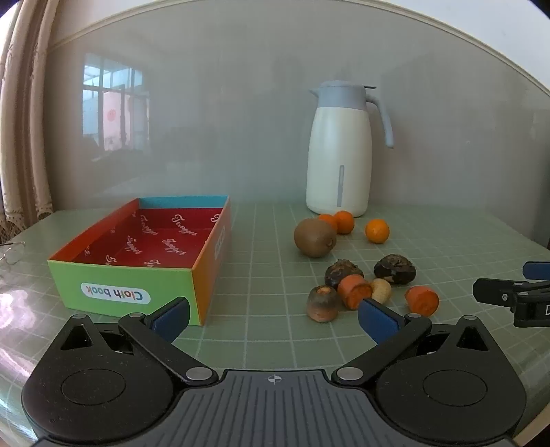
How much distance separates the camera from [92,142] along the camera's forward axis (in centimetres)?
53.2

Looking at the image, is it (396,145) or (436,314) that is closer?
(436,314)

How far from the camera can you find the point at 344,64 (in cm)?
48.8

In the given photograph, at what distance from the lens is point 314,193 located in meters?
0.49

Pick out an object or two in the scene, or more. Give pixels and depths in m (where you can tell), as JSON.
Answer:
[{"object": "curtain", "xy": [20, 120]}, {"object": "small beige ball", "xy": [382, 291], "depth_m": 0.235}, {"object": "brownish stub", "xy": [322, 303], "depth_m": 0.218}, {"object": "white jug", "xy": [339, 154], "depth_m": 0.447}, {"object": "empty colourful box", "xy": [124, 275], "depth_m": 0.186}, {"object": "brown kiwi", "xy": [315, 237], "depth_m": 0.322}]

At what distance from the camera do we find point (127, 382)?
0.165 ft

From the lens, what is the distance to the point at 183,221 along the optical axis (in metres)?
0.42

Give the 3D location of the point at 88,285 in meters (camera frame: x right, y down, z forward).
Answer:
(-0.172, 0.044, 0.190)

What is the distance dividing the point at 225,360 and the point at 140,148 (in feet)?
1.87

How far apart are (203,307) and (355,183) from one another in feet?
1.21

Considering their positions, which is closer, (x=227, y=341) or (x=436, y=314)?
(x=227, y=341)

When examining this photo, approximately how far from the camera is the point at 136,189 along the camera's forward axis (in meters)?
0.59

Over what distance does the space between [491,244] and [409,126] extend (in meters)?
0.35

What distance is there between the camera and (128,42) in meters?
0.44

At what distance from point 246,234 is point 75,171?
0.57 metres

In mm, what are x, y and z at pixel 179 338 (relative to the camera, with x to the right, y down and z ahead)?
(-81, 86, 198)

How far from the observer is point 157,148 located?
21.76 inches

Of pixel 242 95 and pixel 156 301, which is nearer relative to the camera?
pixel 156 301
